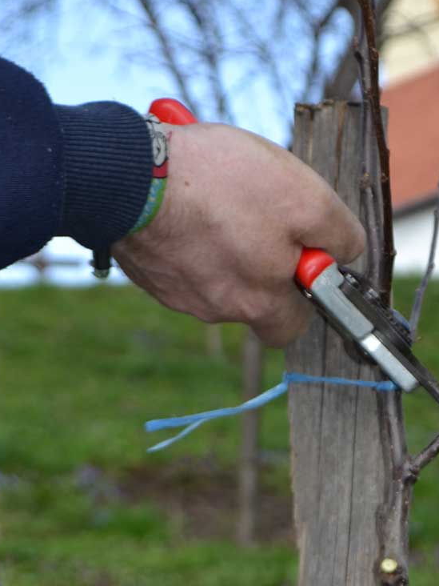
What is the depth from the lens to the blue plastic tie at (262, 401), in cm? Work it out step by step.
Edges: (147, 448), (393, 385)
Actual span across the view ≈ 13.7 cm
Apparent span = √((393 - 147)² + (448 - 385)²) = 254 px
Focal length ≈ 2320 px
Distance from the camera = focal length · actual span / apparent span = 2320 · 13.7 / 254 = 125.1 cm
